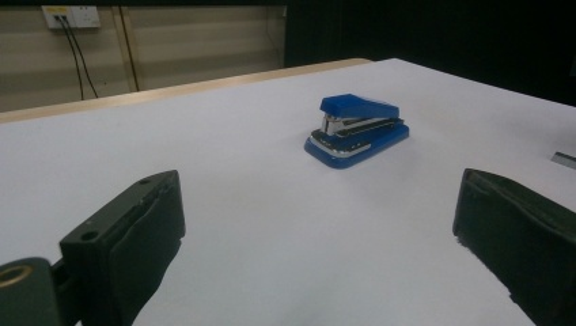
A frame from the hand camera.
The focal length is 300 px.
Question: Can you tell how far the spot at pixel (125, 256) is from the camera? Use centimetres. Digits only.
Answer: 6.2

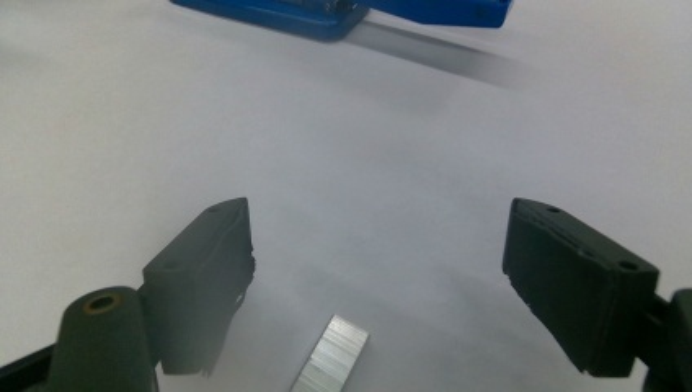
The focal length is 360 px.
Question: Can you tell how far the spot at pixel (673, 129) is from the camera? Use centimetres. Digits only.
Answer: 15.6

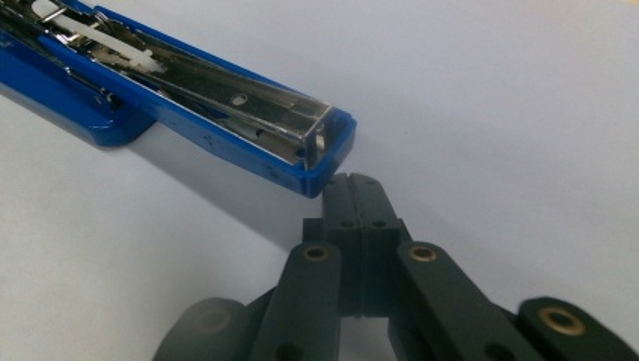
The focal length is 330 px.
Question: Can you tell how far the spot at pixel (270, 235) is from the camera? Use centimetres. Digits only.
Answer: 11.0

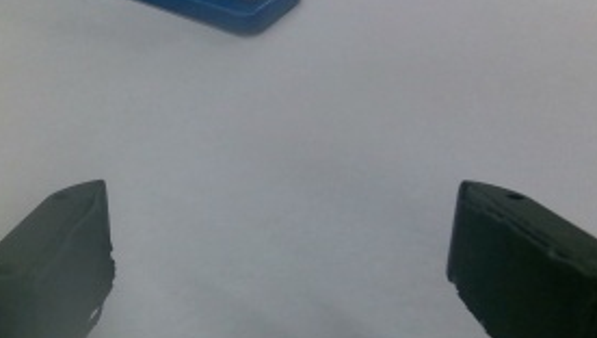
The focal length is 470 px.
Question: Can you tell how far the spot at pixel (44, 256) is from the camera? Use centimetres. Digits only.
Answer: 6.5

